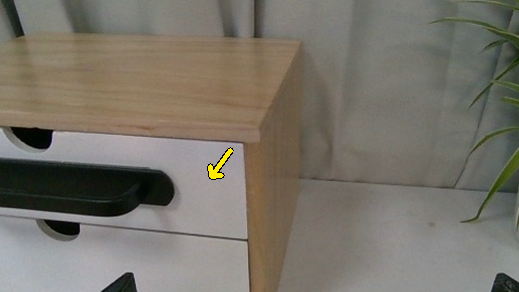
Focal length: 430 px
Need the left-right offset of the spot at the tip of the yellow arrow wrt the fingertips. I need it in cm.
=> left by 4.9 centimetres
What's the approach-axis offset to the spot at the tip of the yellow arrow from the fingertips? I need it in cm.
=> 18.2 centimetres
